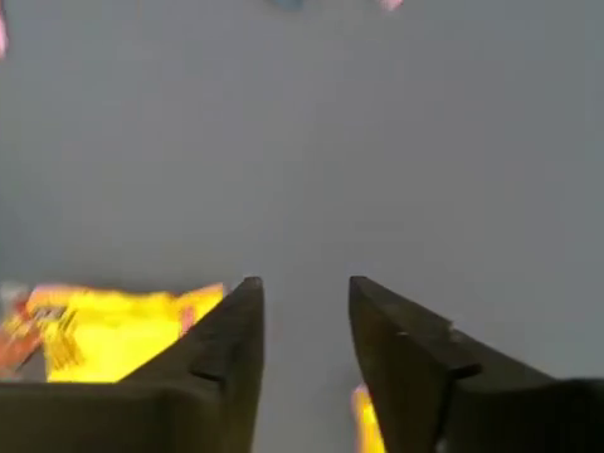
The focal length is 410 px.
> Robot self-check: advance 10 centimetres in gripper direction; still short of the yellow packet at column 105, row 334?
nope
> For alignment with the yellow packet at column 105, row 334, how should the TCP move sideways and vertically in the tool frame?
7.6 centimetres to the left; 4.1 centimetres down
